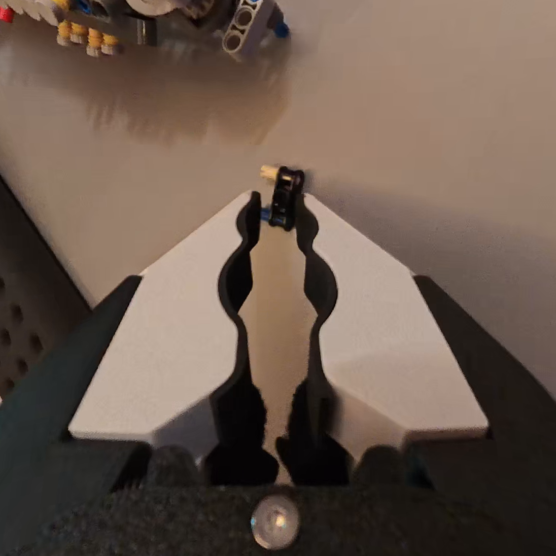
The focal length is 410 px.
depth to the small black connector located at (284, 196): 14.7 centimeters
the spot at (419, 139) depth: 12.6 centimeters
the spot at (194, 20) distance from viewpoint: 11.9 centimeters
the spot at (386, 120) camera depth: 13.0 centimeters
depth diff the spot at (272, 198) - the spot at (207, 431): 8.5 centimeters
the spot at (483, 9) depth value: 10.9 centimeters
